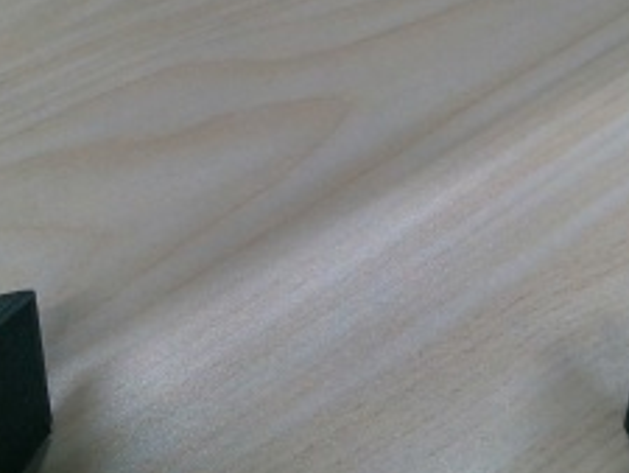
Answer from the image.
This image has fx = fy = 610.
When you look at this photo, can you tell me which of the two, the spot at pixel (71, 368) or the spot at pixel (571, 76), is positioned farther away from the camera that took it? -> spot at pixel (571, 76)
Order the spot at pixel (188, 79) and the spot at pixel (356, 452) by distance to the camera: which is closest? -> spot at pixel (356, 452)
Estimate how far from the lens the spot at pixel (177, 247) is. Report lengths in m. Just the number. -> 0.138
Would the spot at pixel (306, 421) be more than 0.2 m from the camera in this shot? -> No.
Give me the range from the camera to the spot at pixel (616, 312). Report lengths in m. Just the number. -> 0.134
